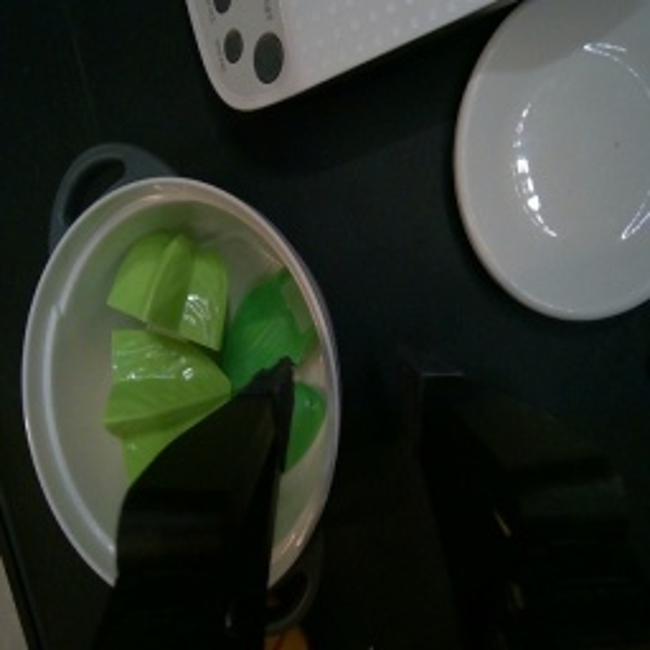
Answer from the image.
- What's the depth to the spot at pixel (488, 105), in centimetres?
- I'd say 14.4 centimetres.
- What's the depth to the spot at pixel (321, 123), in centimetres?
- I'd say 16.5 centimetres.
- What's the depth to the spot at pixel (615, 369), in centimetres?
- I'd say 15.7 centimetres.
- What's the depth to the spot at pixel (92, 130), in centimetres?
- I'd say 17.9 centimetres.
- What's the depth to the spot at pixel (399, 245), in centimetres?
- I'd say 16.4 centimetres.
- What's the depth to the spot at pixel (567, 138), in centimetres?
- I'd say 14.4 centimetres.
